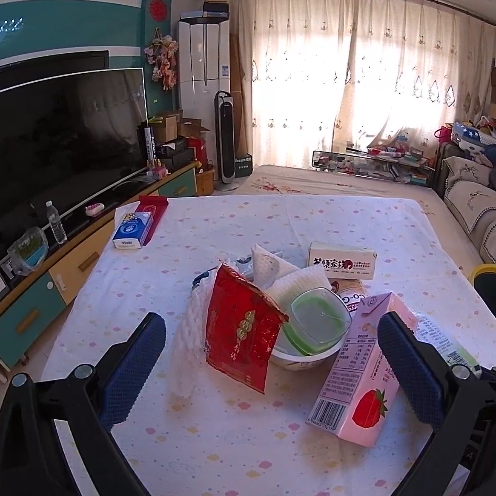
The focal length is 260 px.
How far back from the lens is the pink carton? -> around 151 mm
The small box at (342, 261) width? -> around 35 mm
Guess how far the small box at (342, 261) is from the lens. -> around 265 mm
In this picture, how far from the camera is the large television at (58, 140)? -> around 1073 mm
